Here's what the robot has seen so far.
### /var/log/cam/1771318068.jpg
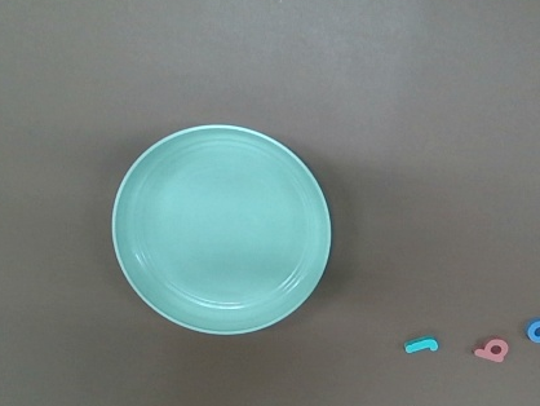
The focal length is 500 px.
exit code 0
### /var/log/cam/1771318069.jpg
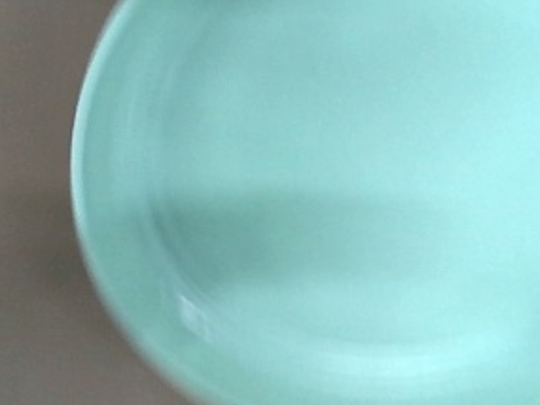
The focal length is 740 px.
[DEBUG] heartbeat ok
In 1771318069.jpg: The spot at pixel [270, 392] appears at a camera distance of 25.5 cm.
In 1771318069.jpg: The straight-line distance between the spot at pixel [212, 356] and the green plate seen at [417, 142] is 9.8 cm.
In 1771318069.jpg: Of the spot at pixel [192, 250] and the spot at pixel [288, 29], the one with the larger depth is the spot at pixel [192, 250].
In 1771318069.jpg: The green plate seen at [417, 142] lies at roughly 22.8 cm from the camera.
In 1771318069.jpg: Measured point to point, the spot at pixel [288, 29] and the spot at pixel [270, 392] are 12.4 cm apart.
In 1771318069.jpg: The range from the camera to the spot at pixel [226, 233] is 24.2 cm.
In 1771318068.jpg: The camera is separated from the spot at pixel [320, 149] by 46.0 cm.
